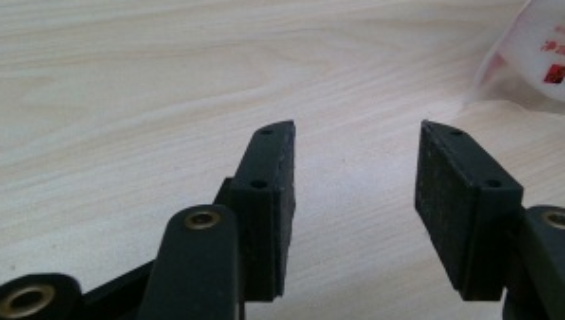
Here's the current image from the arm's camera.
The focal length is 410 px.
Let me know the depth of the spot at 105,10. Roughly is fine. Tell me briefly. Estimated at 20 cm.
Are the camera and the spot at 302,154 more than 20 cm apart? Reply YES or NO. NO
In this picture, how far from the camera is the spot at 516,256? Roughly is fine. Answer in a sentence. It's 7 cm away.
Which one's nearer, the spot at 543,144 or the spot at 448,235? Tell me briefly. Looks like the spot at 448,235.
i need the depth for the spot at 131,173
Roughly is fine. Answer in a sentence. It's 16 cm away.
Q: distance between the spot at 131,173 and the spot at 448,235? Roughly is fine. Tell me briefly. Around 11 cm, point to point.
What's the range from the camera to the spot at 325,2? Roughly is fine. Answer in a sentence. I'd estimate 21 cm.
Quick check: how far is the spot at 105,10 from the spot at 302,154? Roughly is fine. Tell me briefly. Around 12 cm.
